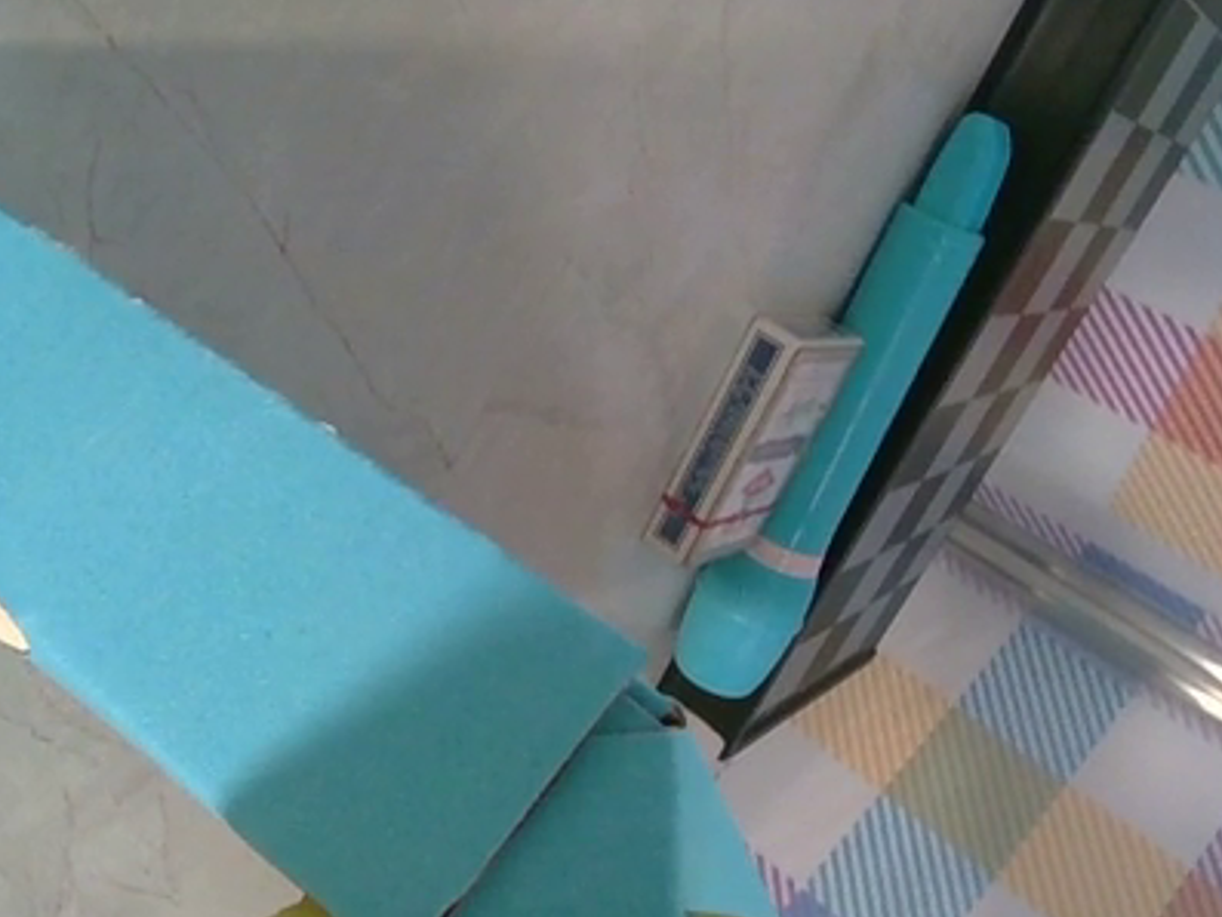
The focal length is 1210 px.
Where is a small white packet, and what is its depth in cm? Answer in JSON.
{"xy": [746, 438], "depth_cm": 40.1}
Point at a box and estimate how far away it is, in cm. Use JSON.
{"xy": [155, 586], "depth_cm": 9.5}
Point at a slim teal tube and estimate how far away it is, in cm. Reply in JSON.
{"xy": [894, 370], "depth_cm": 43.7}
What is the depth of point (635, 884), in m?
0.08
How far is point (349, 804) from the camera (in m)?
0.08
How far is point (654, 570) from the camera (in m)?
0.46
